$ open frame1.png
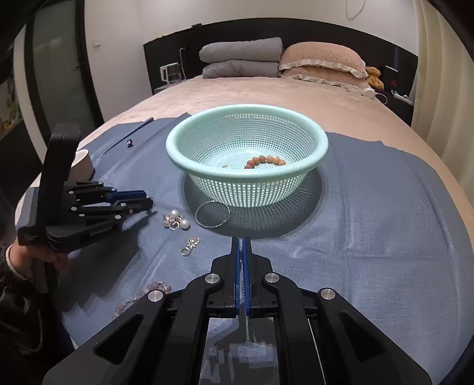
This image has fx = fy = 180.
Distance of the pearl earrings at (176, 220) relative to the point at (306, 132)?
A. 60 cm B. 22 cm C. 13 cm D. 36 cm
B
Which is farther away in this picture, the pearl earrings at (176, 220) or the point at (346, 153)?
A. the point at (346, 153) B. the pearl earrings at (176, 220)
A
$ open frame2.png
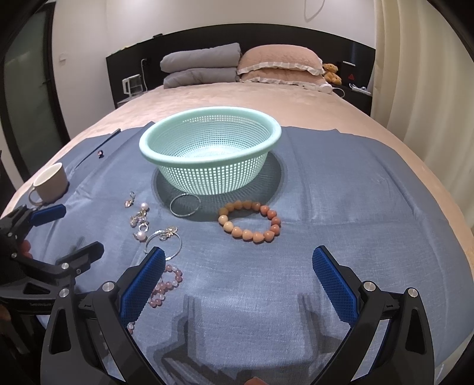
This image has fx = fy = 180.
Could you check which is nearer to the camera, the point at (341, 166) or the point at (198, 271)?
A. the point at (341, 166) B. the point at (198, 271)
B
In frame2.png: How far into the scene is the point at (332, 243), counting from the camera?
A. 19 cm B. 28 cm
A
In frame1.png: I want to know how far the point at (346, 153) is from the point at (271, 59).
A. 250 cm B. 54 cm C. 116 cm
C
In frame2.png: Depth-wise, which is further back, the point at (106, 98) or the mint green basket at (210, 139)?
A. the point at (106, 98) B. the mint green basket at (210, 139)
A
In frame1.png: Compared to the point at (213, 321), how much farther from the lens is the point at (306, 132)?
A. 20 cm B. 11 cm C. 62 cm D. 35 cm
B
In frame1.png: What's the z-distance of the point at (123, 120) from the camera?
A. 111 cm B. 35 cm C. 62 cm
C
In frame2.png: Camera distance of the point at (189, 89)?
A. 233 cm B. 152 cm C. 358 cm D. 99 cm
D
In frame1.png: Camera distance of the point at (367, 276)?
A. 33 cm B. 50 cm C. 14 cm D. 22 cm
C
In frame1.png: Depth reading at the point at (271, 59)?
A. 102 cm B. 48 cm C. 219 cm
A
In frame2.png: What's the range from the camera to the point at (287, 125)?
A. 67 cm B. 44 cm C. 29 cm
B
